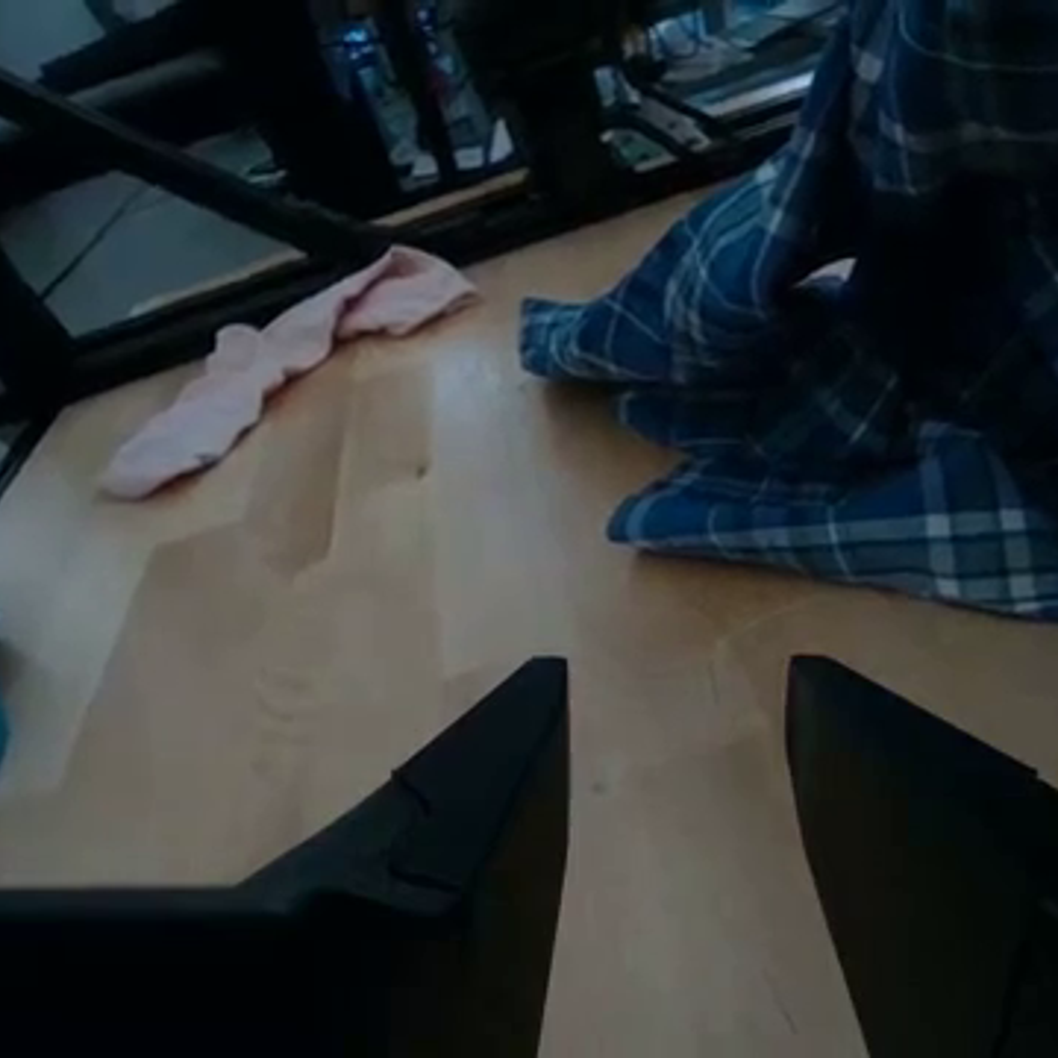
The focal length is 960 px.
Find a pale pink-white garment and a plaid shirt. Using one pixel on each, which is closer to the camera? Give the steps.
Pale pink-white garment: pixel (412, 289), depth ≈ 54.4 cm
Plaid shirt: pixel (968, 424), depth ≈ 28.1 cm
Compare the depths: 28.1 < 54.4
Closer: plaid shirt
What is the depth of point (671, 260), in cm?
30.2
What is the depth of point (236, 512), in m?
0.418
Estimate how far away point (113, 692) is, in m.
0.337
